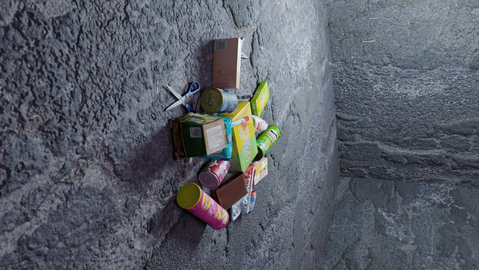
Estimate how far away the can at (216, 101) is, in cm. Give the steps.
Edges: (200, 100), (238, 100)
Real size across the line of sight ≈ 11.5 cm
Apparent size = 238 - 200 = 38 px
Focal length ≈ 340 px
Depth = focal length × real size / apparent size = 340 × 11.5 / 38 = 102.9 cm
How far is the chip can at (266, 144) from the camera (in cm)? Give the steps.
Edges: (279, 129), (253, 160)
Real size across the line of sight ≈ 17.1 cm
Apparent size = √((279 - 253)² + (160 - 129)²) = 40 px
Depth = focal length × real size / apparent size = 340 × 17.1 / 40 = 145.4 cm
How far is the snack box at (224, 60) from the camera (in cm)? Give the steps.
Edges: (227, 38), (225, 89)
Real size across the line of sight ≈ 15.9 cm
Apparent size = √((227 - 225)² + (89 - 38)²) = 51 px
Depth = focal length × real size / apparent size = 340 × 15.9 / 51 = 106.0 cm
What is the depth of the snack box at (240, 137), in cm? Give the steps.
Edges: (238, 101), (249, 165)
Real size across the line of sight ≈ 22.2 cm
Apparent size = √((249 - 238)² + (165 - 101)²) = 65 px
Depth = focal length × real size / apparent size = 340 × 22.2 / 65 = 116.1 cm
